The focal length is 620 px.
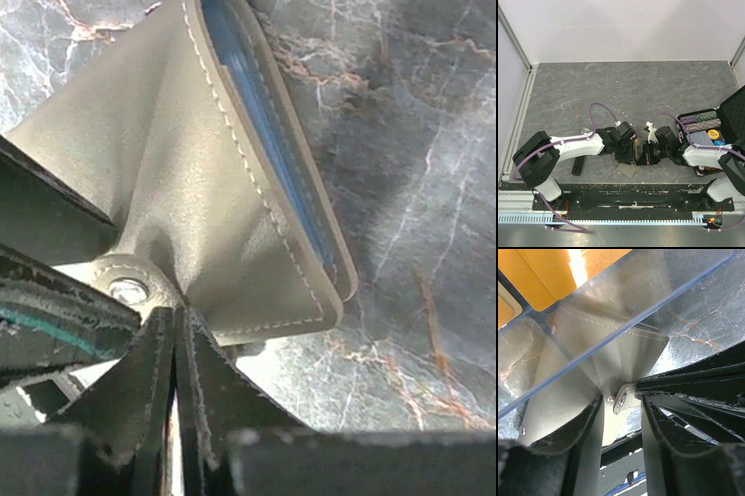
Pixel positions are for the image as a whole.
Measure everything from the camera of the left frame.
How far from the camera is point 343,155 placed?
0.424 ft

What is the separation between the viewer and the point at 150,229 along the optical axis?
0.472 feet

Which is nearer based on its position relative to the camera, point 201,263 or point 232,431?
point 232,431

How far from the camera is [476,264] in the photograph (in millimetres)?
119

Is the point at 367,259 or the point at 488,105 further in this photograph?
the point at 367,259

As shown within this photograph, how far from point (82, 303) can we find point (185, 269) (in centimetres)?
3.2

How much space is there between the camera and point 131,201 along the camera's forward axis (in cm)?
14.5

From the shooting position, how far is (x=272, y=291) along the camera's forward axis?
132mm

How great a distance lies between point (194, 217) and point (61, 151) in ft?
0.143

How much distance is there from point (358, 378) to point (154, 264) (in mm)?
54

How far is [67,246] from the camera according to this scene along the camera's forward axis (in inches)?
5.62

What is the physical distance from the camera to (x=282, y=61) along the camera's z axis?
0.132 m

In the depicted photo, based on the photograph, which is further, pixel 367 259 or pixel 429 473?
pixel 367 259

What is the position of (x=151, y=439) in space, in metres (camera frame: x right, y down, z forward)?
(-0.011, 0.022, 0.071)

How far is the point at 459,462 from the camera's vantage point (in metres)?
0.034

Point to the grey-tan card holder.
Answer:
[209,176]

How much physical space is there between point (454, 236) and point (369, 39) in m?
0.041

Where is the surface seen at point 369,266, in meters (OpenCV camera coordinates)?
(0.025, 0.004, 0.133)
